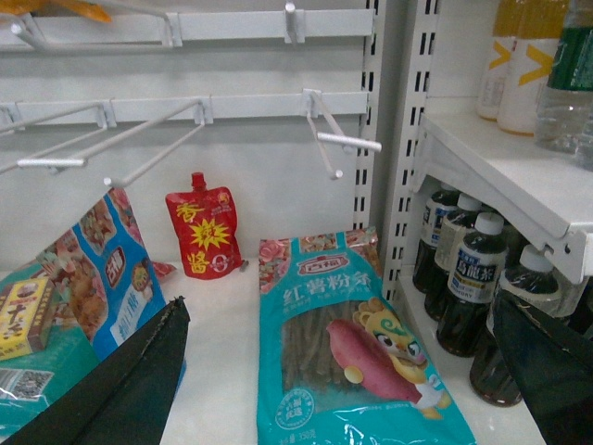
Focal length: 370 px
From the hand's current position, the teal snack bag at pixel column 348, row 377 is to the right.
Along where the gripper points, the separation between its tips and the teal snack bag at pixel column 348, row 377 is one hundred seventy-six millimetres.
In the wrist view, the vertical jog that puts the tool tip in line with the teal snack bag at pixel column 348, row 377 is two hundred fifty-three millimetres down.
